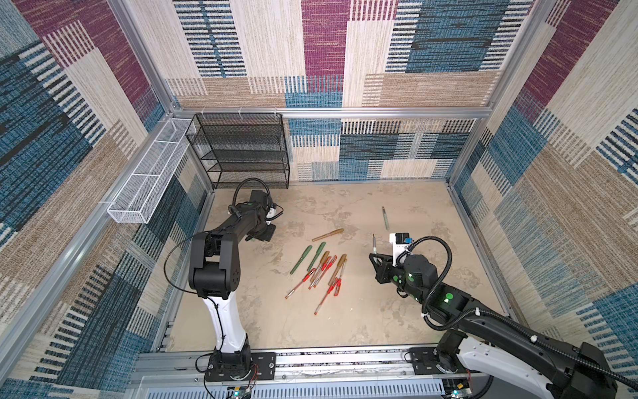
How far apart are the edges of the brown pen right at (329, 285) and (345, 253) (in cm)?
13.5
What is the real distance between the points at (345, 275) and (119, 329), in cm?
70.0
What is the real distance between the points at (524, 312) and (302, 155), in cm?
100.9
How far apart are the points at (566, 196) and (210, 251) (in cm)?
92.7
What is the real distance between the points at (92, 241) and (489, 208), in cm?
127.3
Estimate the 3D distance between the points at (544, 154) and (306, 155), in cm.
83.4
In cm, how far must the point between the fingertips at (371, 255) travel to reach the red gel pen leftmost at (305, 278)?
27.8
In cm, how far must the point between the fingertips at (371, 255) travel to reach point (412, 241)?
15.4
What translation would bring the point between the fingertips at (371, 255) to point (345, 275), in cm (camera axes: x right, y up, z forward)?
-6.5, -10.3, 15.1
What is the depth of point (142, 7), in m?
0.711
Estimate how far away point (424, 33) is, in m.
0.772
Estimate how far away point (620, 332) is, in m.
0.566
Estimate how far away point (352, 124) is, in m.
1.028
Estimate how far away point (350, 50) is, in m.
0.805
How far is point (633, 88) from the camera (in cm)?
52.6
